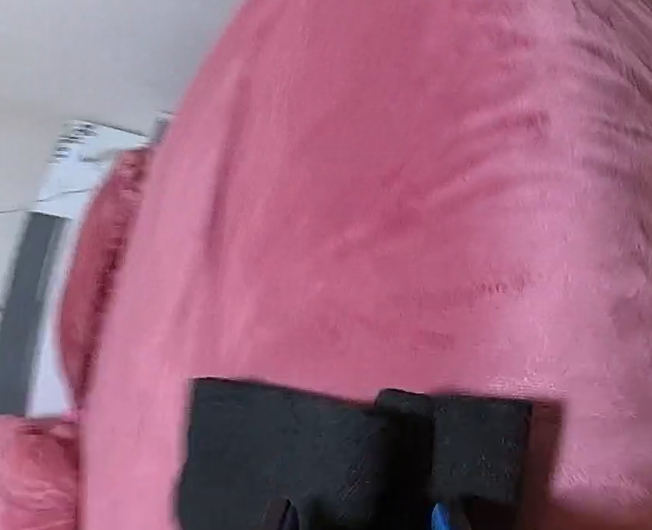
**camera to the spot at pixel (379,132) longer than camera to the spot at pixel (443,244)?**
Yes

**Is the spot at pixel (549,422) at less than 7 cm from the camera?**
No

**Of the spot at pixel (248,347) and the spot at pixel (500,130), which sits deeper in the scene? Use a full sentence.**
As for the spot at pixel (248,347) and the spot at pixel (500,130), the farther away is the spot at pixel (248,347).

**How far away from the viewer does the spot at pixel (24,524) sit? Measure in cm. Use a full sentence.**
Measured from the camera, the spot at pixel (24,524) is 90.9 cm away.

